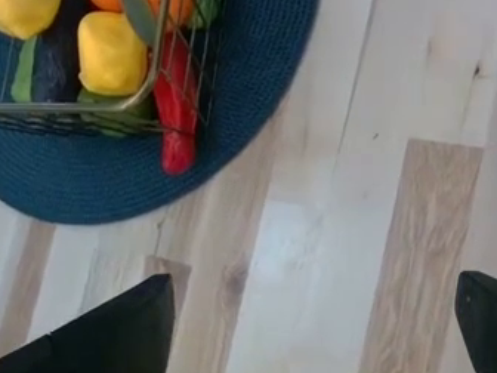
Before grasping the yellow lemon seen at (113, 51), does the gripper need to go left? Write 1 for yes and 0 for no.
1

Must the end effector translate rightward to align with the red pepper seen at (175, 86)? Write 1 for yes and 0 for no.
0

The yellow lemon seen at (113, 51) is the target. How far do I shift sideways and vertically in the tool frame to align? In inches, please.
Left 4.5 in, up 1.9 in.

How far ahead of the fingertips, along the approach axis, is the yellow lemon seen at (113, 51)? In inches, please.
9.2 in.

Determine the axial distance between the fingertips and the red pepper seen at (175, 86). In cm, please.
24.2 cm.

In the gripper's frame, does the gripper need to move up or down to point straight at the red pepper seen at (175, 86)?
Up.

